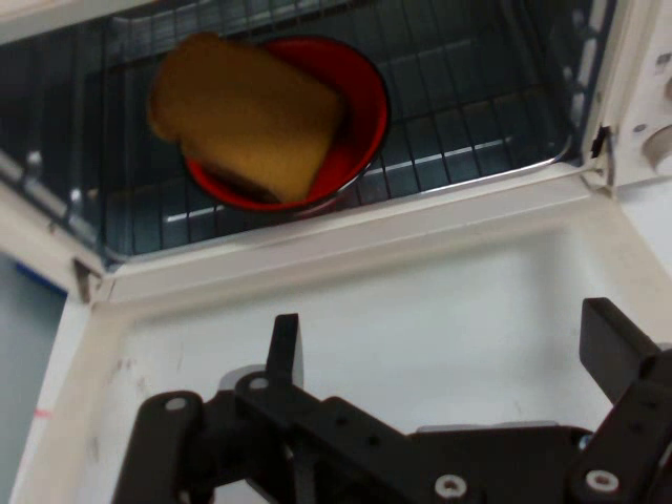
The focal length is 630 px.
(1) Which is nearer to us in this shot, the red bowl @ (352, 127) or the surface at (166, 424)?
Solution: The surface at (166, 424)
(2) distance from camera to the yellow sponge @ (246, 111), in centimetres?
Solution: Roughly 48.7 cm
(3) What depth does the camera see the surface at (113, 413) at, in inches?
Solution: Roughly 19.7 in
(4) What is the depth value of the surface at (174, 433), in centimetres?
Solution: Roughly 12.0 cm
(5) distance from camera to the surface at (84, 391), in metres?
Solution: Roughly 0.478 m
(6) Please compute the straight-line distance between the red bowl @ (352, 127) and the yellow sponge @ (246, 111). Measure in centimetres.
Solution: Roughly 8.9 cm
